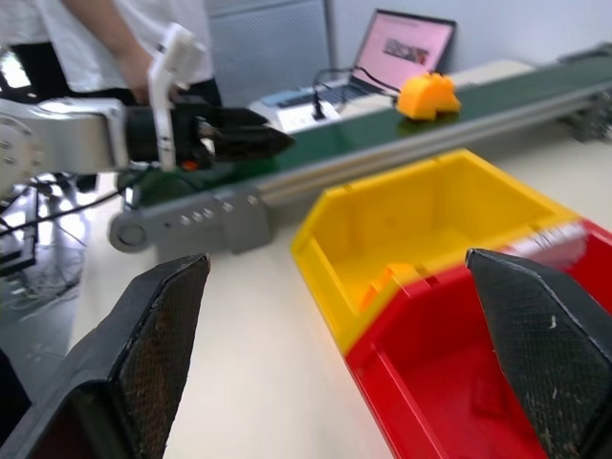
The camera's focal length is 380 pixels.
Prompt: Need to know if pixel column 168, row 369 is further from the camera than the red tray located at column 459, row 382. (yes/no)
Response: no

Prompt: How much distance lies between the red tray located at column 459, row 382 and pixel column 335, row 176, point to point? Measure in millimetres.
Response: approximately 205 mm

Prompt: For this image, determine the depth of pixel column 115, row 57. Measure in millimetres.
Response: approximately 784 mm

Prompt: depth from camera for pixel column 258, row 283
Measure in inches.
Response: approximately 13.4 in

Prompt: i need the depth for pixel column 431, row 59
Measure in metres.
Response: approximately 0.934 m

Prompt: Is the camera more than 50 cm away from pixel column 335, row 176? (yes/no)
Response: no

